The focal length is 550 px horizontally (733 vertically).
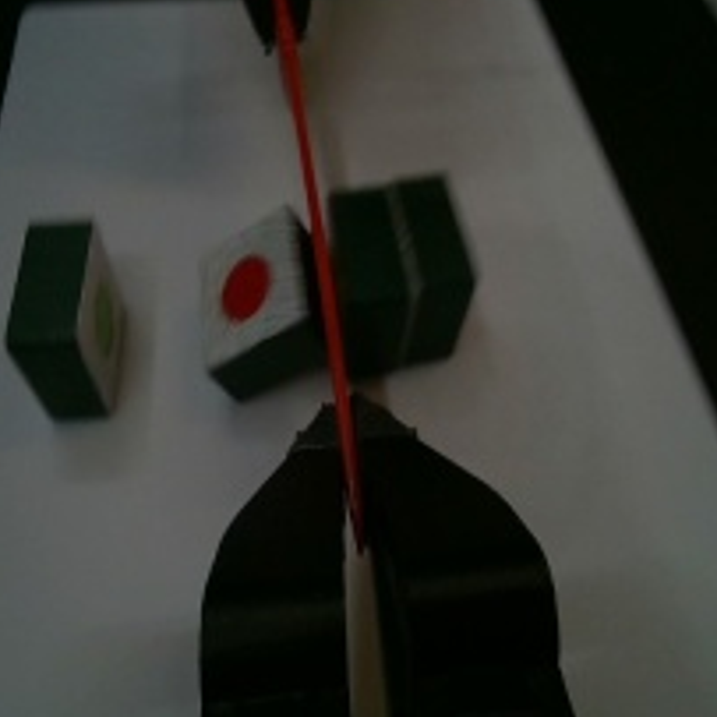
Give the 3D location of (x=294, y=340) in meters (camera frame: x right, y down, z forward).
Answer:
(-0.019, -0.004, 0.163)

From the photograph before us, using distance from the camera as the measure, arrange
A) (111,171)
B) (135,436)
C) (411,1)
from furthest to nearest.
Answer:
(411,1)
(111,171)
(135,436)

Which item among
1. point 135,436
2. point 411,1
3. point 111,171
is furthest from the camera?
point 411,1

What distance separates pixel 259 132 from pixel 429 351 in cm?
11.2

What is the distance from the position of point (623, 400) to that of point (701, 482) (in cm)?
3.1

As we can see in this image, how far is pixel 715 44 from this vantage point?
0.29 metres

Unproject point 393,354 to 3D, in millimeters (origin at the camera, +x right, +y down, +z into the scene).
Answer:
(12, -1, 182)

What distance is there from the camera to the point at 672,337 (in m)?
0.21

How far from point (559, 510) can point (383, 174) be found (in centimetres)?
12.4

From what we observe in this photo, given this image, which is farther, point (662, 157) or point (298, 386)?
point (662, 157)

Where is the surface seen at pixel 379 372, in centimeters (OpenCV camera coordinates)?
(0.7, 0.4, 18.8)

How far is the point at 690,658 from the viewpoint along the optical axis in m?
0.16

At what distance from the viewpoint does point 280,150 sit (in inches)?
9.23

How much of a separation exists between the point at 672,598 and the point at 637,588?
1.1cm

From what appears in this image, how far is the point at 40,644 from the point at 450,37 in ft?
0.86

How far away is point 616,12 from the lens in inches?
11.85

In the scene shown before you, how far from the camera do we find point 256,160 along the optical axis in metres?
0.23

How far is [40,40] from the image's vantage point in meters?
0.25

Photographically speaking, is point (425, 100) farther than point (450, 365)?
Yes

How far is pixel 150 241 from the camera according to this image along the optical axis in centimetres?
20.8

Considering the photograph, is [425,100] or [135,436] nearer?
[135,436]

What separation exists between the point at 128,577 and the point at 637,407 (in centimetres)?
17.4

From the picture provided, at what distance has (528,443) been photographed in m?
0.19
